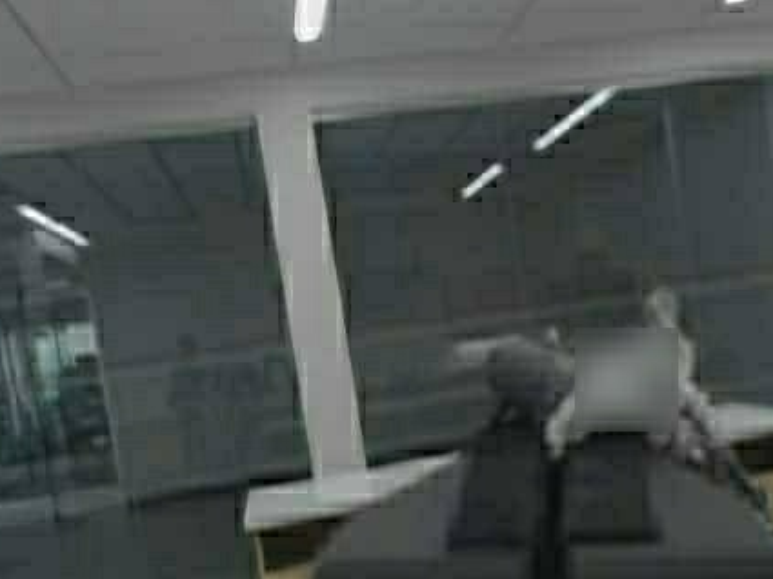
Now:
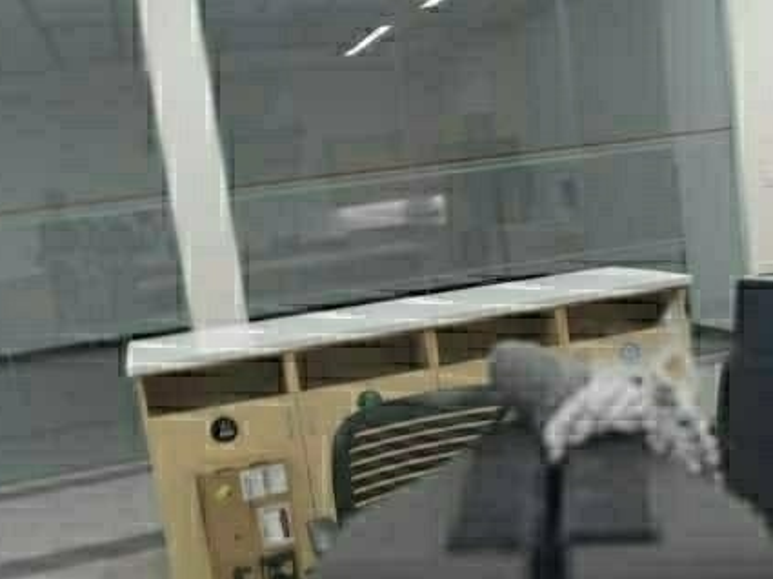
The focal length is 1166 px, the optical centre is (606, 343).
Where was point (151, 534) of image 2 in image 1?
out of view
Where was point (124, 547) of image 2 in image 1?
out of view
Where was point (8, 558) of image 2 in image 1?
out of view
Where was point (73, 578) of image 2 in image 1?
out of view
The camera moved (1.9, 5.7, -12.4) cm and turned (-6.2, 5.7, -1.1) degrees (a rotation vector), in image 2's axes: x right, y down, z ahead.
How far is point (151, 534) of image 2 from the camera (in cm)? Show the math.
Match in image 1: out of view, so can't triangulate
Estimated depth ≈ 425.3 cm
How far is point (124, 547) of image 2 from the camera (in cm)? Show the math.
Match in image 1: out of view, so can't triangulate
Estimated depth ≈ 416.1 cm
